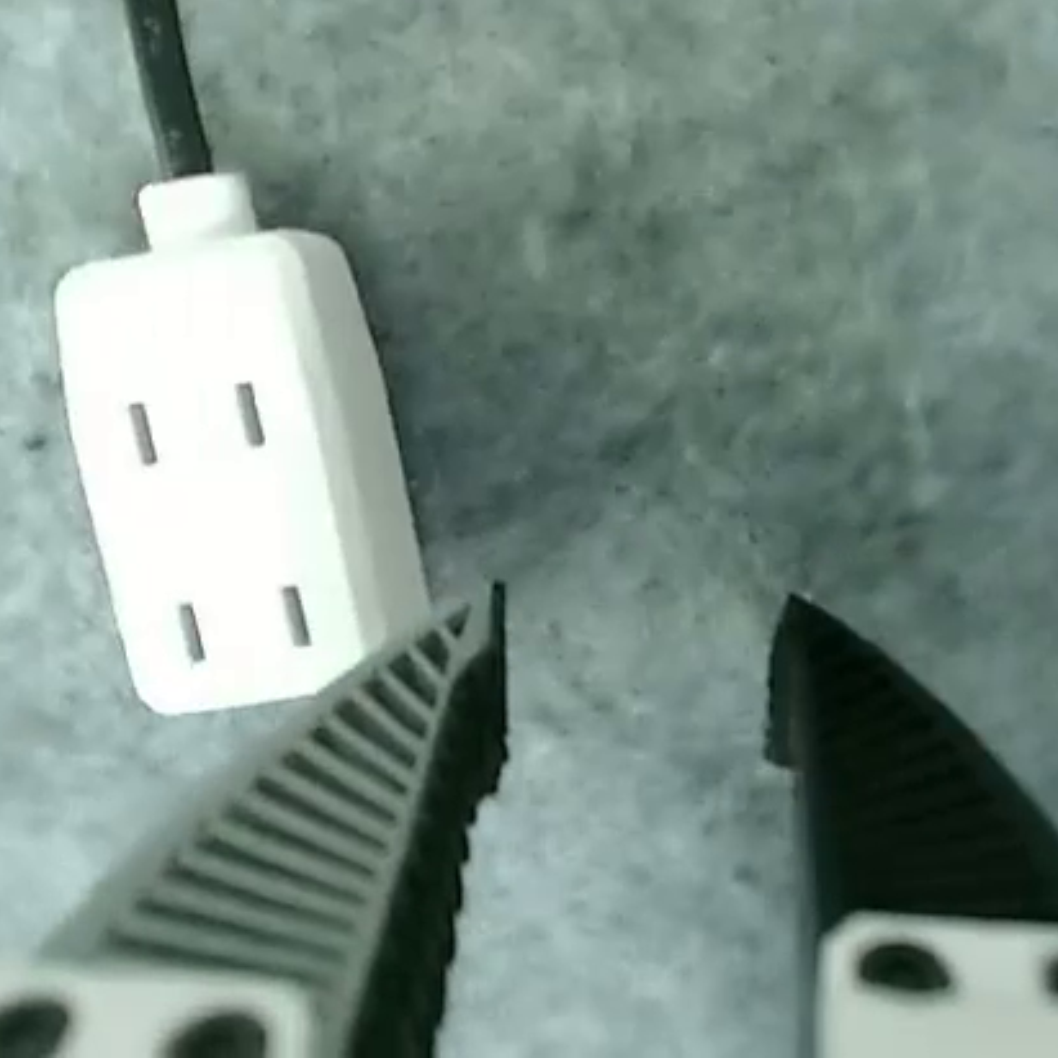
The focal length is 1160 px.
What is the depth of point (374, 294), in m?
0.14
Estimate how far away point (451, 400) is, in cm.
13.8
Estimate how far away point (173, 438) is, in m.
0.12
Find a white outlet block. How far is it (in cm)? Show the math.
Pixel: (238, 469)
Edges: (79, 475), (388, 404)
Size in pixels = sqrt((388 - 79)^2 + (475 - 404)^2) = 317 px
Real size: about 3.3 cm
Depth = focal length * real size / size in pixels = 1160 * 3.3 / 317 = 12.1 cm
